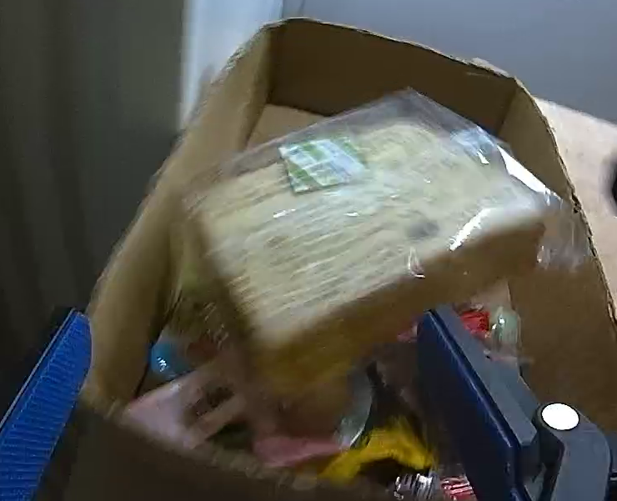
- Please report the distance between the lens and the spot at pixel (377,385). (in cm) Answer in JSON.
- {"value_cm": 17.8}
- The spot at pixel (513,401) is how far from the camera, in cm? Answer in JSON.
- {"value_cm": 8.2}
- The spot at pixel (365,427) — depth, in cm? Answer in JSON.
- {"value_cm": 16.7}
- Q: distance between the spot at pixel (588,413) and the spot at pixel (176,132), in cm? Answer in JSON.
- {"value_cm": 19.0}
- Range to the spot at pixel (588,413), in cm? Answer in JSON.
- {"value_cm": 15.9}
- The spot at pixel (176,132) or the spot at pixel (339,400): which one is nearer the camera? Answer in JSON.
- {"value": "spot at pixel (339,400)"}
- What's the depth of the spot at pixel (341,456) in this frame, in cm? Answer in JSON.
- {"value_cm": 15.8}
